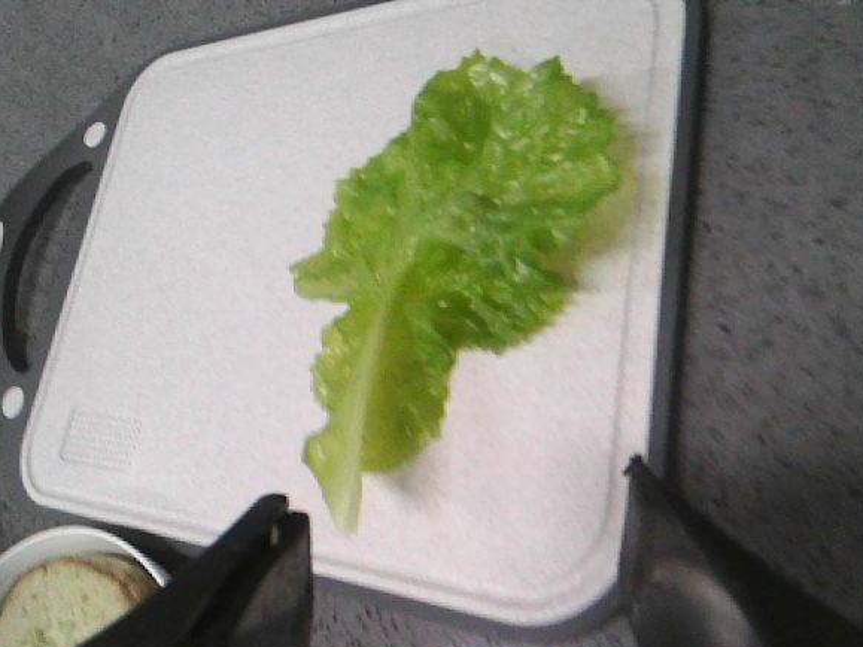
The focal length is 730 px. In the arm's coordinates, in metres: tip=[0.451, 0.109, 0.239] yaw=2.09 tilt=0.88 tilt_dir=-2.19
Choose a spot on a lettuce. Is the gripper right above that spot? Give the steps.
Lettuce: at (449, 230)
Spot straight below the gripper: (646, 595)
Gap right in the picture ≈ -0.040 m
Gap up in the picture ≈ 0.113 m
Picture right, in the arm's axes = (cos(yaw), sin(yaw)) = (cos(2.09), sin(2.09)) = (-0.496, 0.868)
Picture up, in the arm's axes = (-sin(yaw), cos(yaw)) = (-0.868, -0.496)
Move = gap right × picture right + gap up × picture up = -0.040 × (-0.496, 0.868) + 0.113 × (-0.868, -0.496) = (-0.078, -0.091) m
Target = tip + move = (0.451, 0.109) + (-0.078, -0.091) = (0.373, 0.018) m
Distance to move = √((-0.078)² + (-0.091)²) = 0.120 m
Lined up (within 0.02 m)? 0.120 ≥ 0.02, so no
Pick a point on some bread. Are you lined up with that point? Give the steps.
Bread: at (69, 597)
Spot straight below the gripper: (646, 595)
Gap right in the picture ≈ -0.208 m
Gap up in the picture ≈ 0.008 m
Picture right, in the arm's axes = (cos(yaw), sin(yaw)) = (cos(2.09), sin(2.09)) = (-0.496, 0.868)
Picture up, in the arm's axes = (-sin(yaw), cos(yaw)) = (-0.868, -0.496)
Move = gap right × picture right + gap up × picture up = -0.208 × (-0.496, 0.868) + 0.008 × (-0.868, -0.496) = (0.096, -0.185) m
Target = tip + move = (0.451, 0.109) + (0.096, -0.185) = (0.547, -0.076) m
Distance to move = √(0.096² + (-0.185)²) = 0.208 m
Lined up (within 0.02 m)? 0.208 ≥ 0.02, so no
